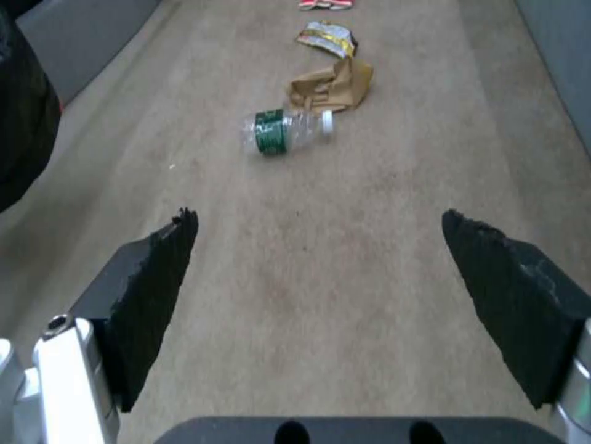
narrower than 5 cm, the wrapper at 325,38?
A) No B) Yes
A

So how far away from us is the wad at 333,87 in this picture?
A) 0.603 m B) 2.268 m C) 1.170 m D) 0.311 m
A

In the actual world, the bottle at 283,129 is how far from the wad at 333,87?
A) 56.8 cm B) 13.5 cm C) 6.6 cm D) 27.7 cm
B

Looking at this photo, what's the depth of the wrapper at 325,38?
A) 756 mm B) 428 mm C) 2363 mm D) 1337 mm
A

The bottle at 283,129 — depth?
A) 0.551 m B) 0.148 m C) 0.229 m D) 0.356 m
A

